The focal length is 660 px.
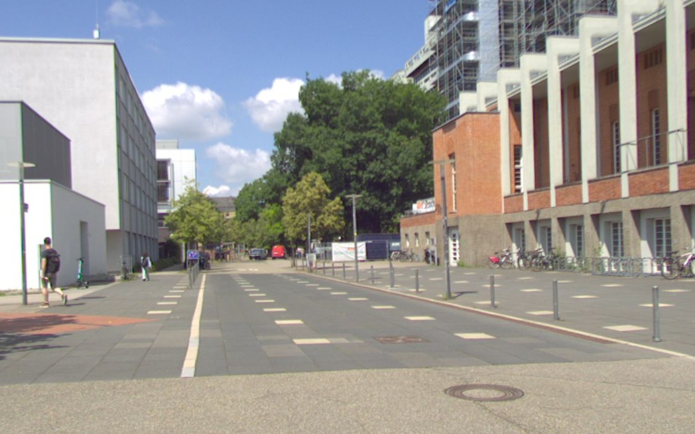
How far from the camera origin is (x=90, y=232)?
36058mm

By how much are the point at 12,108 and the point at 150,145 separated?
4689 centimetres

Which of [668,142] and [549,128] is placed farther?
[549,128]

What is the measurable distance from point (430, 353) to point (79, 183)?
41.1m

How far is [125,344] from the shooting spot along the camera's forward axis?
10.4 m

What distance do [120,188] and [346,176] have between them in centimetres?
2634

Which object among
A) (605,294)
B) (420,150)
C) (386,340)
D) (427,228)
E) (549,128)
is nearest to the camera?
(386,340)

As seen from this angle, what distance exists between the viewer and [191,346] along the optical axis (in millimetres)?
10159

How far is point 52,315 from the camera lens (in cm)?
1574

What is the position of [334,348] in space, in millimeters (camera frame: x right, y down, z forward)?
(-199, 1956, 10047)

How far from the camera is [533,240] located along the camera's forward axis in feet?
120

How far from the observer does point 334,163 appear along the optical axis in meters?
65.9

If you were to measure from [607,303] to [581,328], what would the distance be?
4.55 meters

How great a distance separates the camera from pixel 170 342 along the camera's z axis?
1060cm

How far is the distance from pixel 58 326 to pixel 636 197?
2301 cm

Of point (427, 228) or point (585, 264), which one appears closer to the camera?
point (585, 264)

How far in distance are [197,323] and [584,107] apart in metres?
23.6

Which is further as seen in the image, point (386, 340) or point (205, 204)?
point (205, 204)

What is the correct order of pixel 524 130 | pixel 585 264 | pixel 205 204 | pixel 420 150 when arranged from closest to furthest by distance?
1. pixel 585 264
2. pixel 524 130
3. pixel 205 204
4. pixel 420 150

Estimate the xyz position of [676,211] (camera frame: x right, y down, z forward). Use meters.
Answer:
(12.27, -0.16, 25.35)

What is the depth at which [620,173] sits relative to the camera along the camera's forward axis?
108 feet

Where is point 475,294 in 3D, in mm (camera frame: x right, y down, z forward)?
(4045, 2411, 21139)

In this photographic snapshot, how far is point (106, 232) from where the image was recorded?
150ft
